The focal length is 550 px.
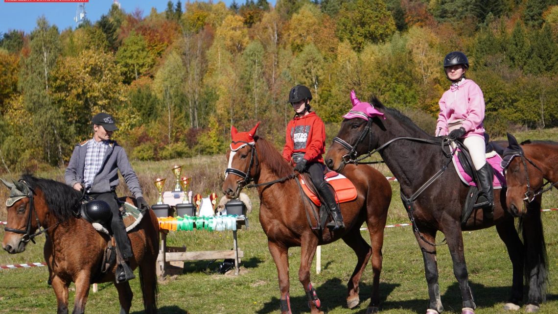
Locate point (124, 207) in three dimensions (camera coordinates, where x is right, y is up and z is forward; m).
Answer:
(-2.02, -0.66, 7.14)

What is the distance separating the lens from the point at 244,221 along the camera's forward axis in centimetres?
1191

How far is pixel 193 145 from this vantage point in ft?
163

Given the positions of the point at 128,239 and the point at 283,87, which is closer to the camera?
the point at 128,239

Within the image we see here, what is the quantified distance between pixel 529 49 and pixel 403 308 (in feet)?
163

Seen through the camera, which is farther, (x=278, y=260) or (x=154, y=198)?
(x=154, y=198)

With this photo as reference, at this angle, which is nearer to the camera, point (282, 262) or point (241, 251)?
point (282, 262)

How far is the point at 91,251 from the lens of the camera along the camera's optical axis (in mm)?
6543

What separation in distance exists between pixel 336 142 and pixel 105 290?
21.1ft

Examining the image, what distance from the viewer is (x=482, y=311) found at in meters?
7.17

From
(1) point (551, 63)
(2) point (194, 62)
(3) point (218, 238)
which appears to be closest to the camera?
(3) point (218, 238)

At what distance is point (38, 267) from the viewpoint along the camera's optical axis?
13.3m

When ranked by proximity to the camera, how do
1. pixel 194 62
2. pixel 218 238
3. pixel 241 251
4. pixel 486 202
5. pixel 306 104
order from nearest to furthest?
pixel 486 202, pixel 306 104, pixel 241 251, pixel 218 238, pixel 194 62

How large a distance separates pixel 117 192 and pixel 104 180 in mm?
13817

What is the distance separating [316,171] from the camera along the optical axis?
24.5ft

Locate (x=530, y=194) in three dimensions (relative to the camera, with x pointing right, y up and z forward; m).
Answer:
(3.28, -0.48, 7.13)

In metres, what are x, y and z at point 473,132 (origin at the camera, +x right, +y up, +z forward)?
(2.39, 0.31, 6.71)

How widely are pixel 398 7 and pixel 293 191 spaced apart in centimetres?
7557

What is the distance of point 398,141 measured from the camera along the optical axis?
668cm

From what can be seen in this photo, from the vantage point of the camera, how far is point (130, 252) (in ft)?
22.3

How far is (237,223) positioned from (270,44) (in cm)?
6654

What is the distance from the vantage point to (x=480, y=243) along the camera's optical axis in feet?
42.3

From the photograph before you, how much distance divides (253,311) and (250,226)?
29.2 feet
